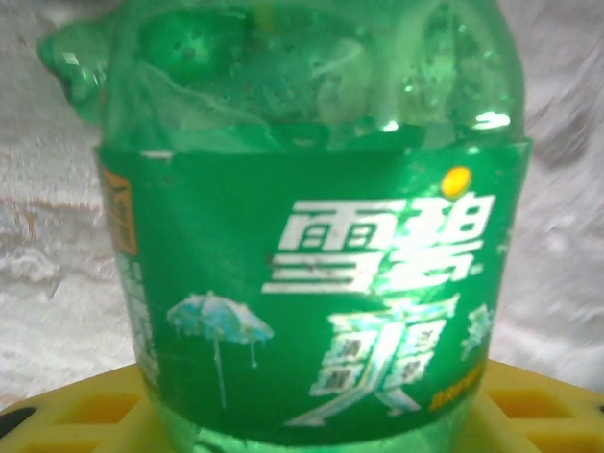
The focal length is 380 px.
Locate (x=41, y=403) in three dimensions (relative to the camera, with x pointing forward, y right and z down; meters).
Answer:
(0.066, -0.046, 0.031)

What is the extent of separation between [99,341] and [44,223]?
92 millimetres

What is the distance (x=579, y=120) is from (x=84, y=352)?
1.833 ft

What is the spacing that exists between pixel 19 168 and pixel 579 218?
1.789 ft

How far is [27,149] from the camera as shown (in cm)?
26.4

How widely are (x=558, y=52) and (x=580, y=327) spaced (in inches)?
12.66

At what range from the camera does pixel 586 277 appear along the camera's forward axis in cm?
42.5

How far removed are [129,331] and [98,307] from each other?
0.091ft

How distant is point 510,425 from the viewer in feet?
0.19

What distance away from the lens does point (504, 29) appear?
41.2 centimetres

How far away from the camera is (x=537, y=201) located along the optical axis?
41.0 centimetres

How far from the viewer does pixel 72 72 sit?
23.1 centimetres

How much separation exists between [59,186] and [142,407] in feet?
0.84

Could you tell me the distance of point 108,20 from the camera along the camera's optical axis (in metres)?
0.24

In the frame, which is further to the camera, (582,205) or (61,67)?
(582,205)

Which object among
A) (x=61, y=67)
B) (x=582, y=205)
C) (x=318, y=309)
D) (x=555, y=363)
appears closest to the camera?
(x=318, y=309)

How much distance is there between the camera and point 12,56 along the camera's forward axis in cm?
26.6

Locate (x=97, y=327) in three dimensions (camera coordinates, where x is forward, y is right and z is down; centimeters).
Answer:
(26.9, -14.6, 7.3)

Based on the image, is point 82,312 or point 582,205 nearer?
point 82,312

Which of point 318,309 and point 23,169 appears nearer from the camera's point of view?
point 318,309

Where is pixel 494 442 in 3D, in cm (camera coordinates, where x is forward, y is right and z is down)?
(5.9, 3.1, 3.5)

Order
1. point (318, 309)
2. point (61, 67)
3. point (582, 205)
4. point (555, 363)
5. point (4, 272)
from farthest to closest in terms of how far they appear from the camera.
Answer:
point (582, 205) > point (555, 363) > point (4, 272) > point (61, 67) > point (318, 309)

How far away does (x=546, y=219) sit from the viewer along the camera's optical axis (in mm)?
412
